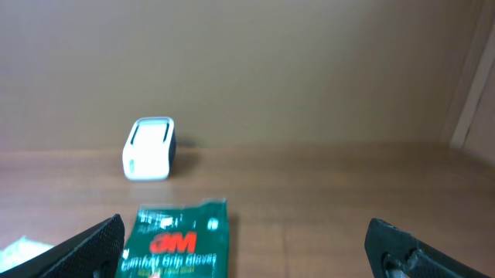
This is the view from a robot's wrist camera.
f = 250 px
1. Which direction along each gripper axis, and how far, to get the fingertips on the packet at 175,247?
Shift 3.5 inches to the left, 7.3 inches down and 6.1 inches forward.
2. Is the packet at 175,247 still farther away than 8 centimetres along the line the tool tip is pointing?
Yes.
